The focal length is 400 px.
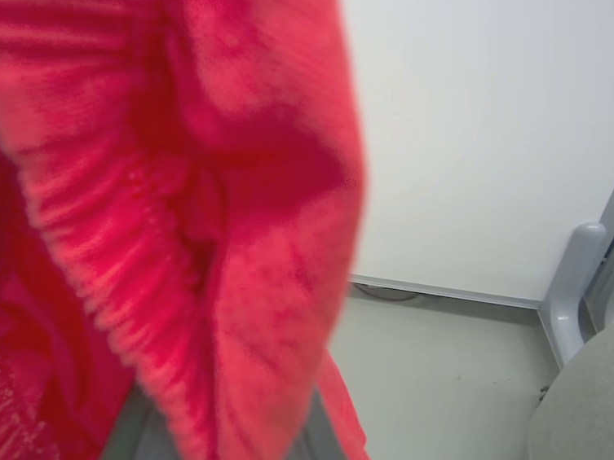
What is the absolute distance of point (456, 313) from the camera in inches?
32.51

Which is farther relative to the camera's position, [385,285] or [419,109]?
[385,285]

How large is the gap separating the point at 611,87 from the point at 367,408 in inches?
21.38

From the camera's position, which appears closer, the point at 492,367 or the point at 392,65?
the point at 392,65

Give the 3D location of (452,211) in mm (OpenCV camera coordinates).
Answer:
(224, -29, 676)

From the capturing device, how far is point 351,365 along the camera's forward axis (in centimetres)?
71.8

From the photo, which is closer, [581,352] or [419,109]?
[581,352]

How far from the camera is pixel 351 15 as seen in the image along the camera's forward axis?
0.528 m

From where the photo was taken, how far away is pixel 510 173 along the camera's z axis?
62.6 centimetres

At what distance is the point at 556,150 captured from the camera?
1.958 feet

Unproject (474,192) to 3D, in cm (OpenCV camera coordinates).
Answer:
(24.6, -5.7, 65.3)

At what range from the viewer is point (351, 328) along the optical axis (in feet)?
2.570

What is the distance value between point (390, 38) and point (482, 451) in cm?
58.7

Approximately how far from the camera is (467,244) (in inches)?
27.89

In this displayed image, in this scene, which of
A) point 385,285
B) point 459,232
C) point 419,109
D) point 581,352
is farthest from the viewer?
point 385,285

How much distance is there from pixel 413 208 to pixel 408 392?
0.979 ft

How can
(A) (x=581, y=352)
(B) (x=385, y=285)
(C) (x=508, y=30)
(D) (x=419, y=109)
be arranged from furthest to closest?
1. (B) (x=385, y=285)
2. (D) (x=419, y=109)
3. (C) (x=508, y=30)
4. (A) (x=581, y=352)

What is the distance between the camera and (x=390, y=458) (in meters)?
0.597

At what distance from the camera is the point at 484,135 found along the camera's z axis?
23.57 inches

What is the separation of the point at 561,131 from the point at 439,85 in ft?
0.551

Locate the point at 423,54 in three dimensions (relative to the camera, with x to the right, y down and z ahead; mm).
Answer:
(149, -230, 549)

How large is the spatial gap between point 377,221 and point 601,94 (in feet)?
1.077

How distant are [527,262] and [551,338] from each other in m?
0.127
